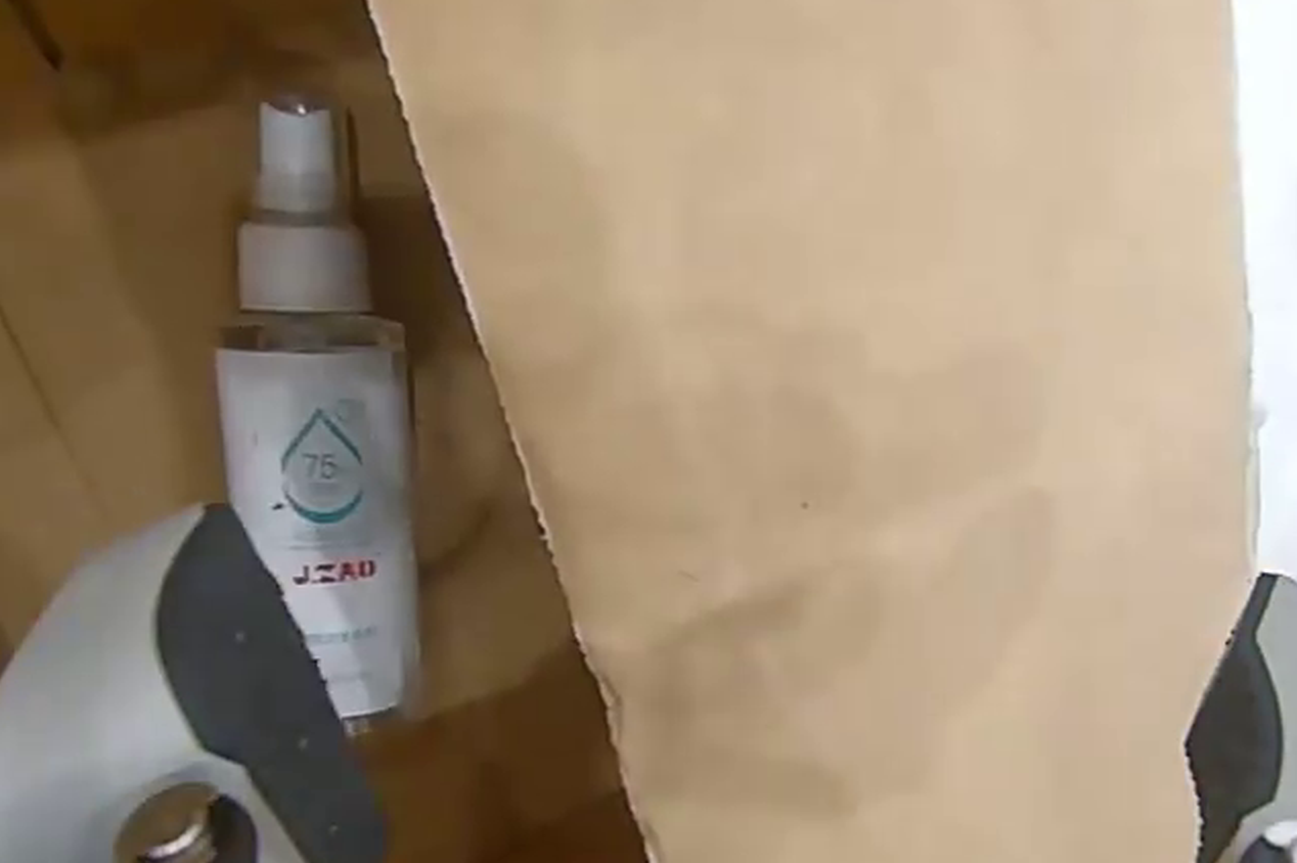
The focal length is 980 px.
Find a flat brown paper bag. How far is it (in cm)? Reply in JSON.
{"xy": [841, 367], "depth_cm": 15.1}
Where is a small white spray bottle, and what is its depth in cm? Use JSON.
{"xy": [314, 414], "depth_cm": 20.8}
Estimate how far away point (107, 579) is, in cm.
9.6
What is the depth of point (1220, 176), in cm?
15.7
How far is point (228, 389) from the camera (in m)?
0.206
